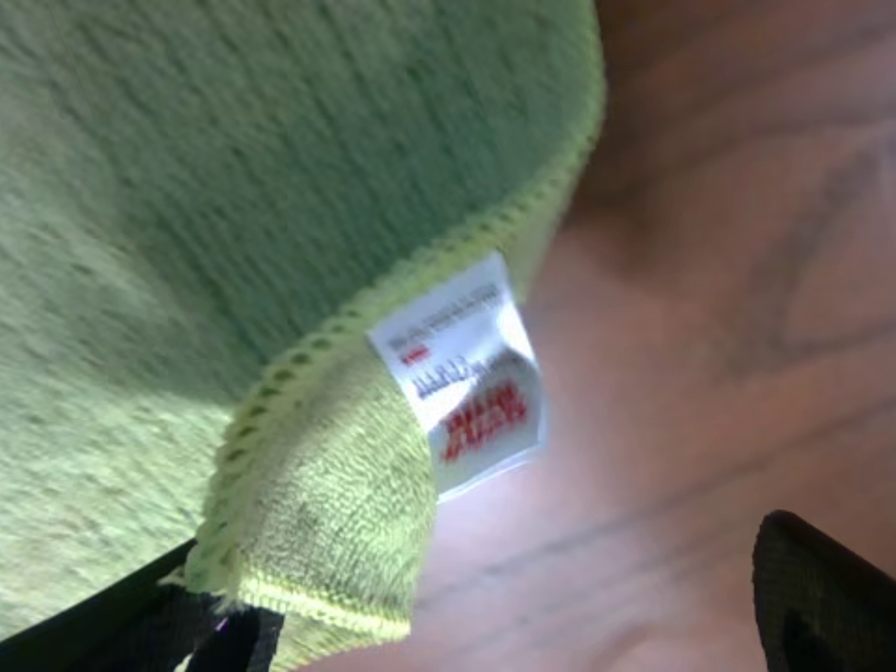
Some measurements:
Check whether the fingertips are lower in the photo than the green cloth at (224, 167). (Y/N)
Y

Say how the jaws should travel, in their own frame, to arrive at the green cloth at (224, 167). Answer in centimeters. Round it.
5 left, 6 up, 2 forward

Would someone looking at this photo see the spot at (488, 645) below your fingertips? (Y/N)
Y

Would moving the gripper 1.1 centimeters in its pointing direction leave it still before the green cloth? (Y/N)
Y

